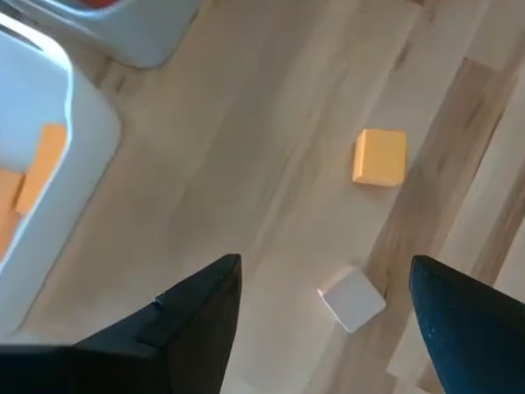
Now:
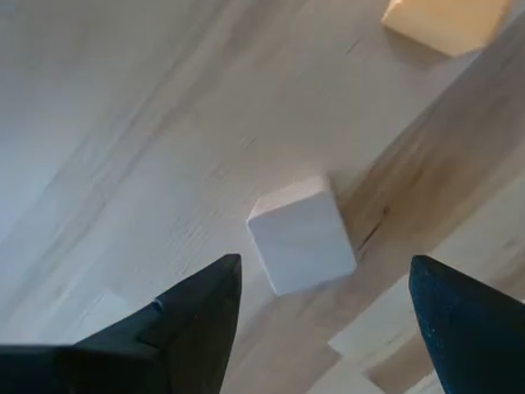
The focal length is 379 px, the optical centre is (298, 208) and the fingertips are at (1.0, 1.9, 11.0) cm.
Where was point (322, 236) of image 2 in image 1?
[361, 292]
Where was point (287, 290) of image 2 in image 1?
[354, 329]
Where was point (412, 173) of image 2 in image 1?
[394, 248]
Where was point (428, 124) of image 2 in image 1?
[392, 222]
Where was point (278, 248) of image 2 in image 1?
[342, 305]
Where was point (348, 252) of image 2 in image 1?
[378, 296]
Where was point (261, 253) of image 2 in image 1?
[334, 311]
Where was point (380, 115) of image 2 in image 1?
[367, 225]
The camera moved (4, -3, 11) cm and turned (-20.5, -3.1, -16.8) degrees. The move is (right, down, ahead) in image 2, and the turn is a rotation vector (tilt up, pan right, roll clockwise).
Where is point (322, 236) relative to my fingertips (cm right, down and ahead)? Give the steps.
Same point in image 1: (361, 292)
Lens distortion: small
Without the rotation = (361, 292) rotated by (20.5, 3.1, 16.8) degrees = (374, 174)
Shift in y = 174 − 236 = -62 px
Pixels from centre = 174 − 208 = -34 px
Depth = (focal length × move down − pixels from centre × move ahead) ÷ shift = (379 × (-3) − (-34) × 11) ÷ (-62) = (-1137 − (-374)) ÷ (-62) = -763 ÷ (-62) = 12.3 cm
Right of the camera = (x − centre x) × depth ÷ focal length = (322 − 298) × 12.3 ÷ 379 = 0.8 cm
Down from the camera = (y − centre y) × depth ÷ focal length = (236 − 208) × 12.3 ÷ 379 = 0.9 cm
Offset = (right, down, depth) − fingertips = (0.8, 0.9, 12.3) − (1.0, 1.9, 11.0) = (-0.2, -1.0, 1.3) cm
Would closing now pinch that exact spot? no
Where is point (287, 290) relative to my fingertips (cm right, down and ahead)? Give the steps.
Same point in image 1: (354, 329)
Lens distortion: small
Without the rotation = (354, 329) rotated by (20.5, 3.1, 16.8) degrees = (355, 205)
Shift in y = 205 − 290 = -85 px
Pixels from centre = 205 − 208 = -3 px
Depth = (focal length × move down − pixels from centre × move ahead) ÷ shift = (379 × (-3) − (-3) × 11) ÷ (-85) = (-1137 − (-33)) ÷ (-85) = -1104 ÷ (-85) = 13.0 cm
Right of the camera = (x − centre x) × depth ÷ focal length = (287 − 298) × 13.0 ÷ 379 = -0.4 cm
Down from the camera = (y − centre y) × depth ÷ focal length = (290 − 208) × 13.0 ÷ 379 = 2.8 cm
Offset = (right, down, depth) − fingertips = (-0.4, 2.8, 13.0) − (1.0, 1.9, 11.0) = (-1.4, 0.9, 2.0) cm
Would closing now pinch that exact spot? no
